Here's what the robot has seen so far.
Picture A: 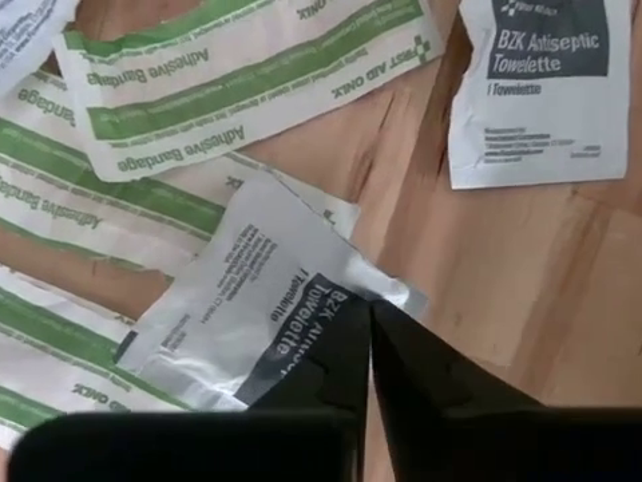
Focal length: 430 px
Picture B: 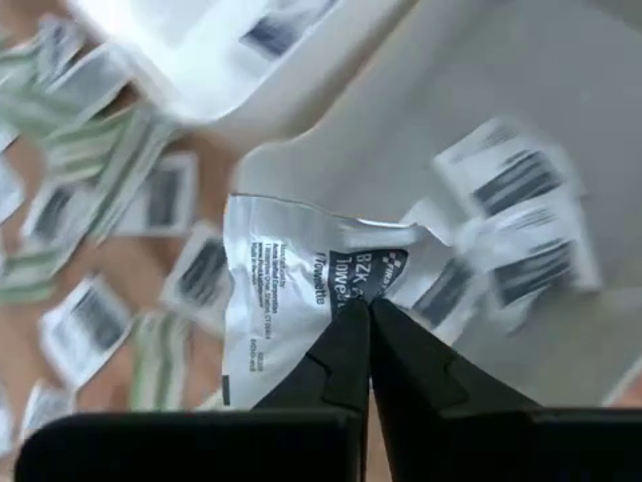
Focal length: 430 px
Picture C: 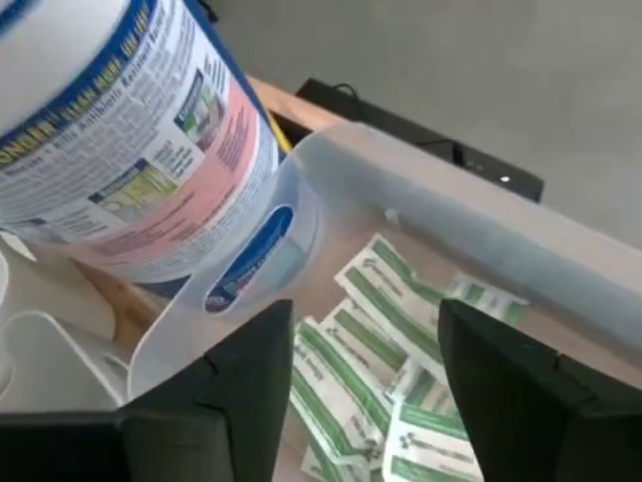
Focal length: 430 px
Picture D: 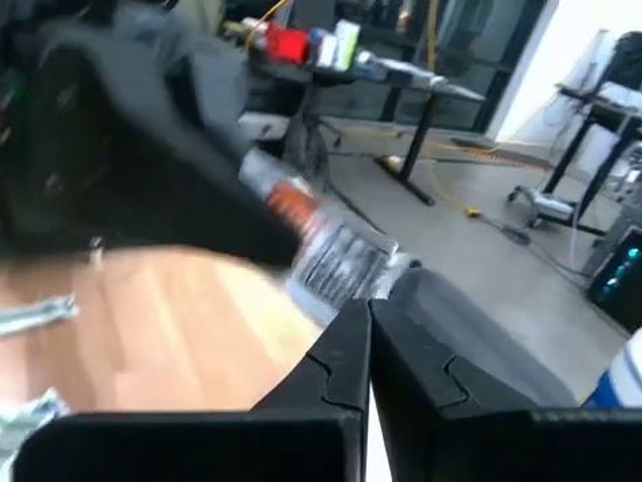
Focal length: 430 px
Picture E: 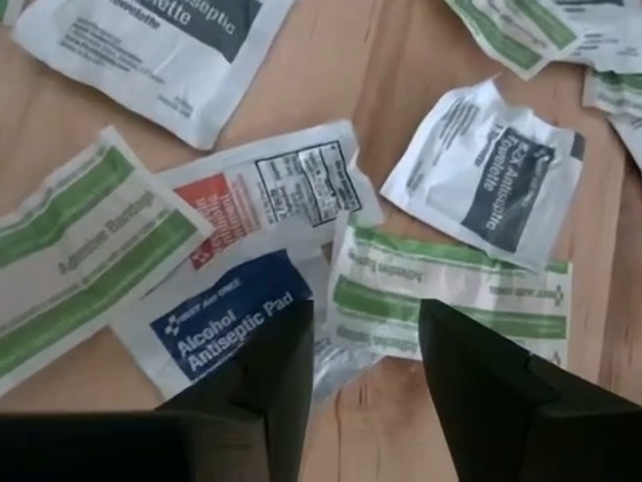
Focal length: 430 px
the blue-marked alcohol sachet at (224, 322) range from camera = 4.1 inches
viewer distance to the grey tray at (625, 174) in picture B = 7.4 inches
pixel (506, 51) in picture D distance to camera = 168.9 inches
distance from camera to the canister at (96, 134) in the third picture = 4.6 inches
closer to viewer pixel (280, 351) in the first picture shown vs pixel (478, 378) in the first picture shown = pixel (478, 378) in the first picture shown
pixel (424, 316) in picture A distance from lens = 4.4 inches
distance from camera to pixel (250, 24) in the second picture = 10.2 inches
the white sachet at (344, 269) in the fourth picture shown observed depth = 4.3 inches
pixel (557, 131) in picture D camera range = 175.0 inches
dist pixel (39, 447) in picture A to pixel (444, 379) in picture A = 2.0 inches
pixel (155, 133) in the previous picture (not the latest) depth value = 4.5 inches
